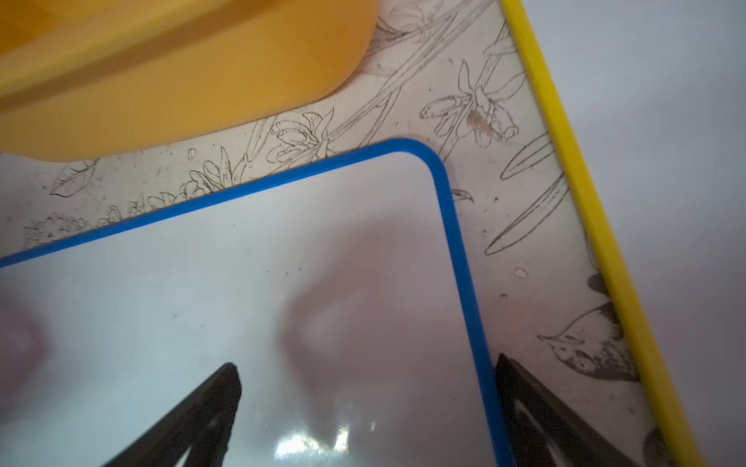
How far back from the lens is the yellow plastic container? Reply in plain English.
It's 13.5 centimeters away.
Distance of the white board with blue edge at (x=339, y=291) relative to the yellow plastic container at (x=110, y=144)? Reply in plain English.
They're about 13.8 centimeters apart.
